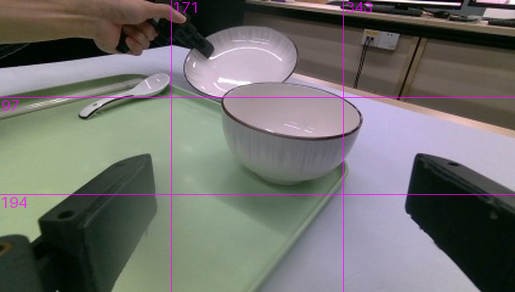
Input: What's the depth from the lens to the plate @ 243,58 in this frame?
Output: Somewhere near 461 mm.
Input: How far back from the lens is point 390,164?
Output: 278 mm from the camera.
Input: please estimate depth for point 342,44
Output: Its depth is about 1487 mm.
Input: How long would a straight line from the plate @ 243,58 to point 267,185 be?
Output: I get 299 mm.
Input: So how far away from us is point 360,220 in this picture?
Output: Approximately 208 mm.
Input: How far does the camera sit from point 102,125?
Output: Approximately 305 mm.
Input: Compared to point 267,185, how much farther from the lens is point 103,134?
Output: Looks like 55 mm.
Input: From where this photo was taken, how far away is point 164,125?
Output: Somewhere near 313 mm.
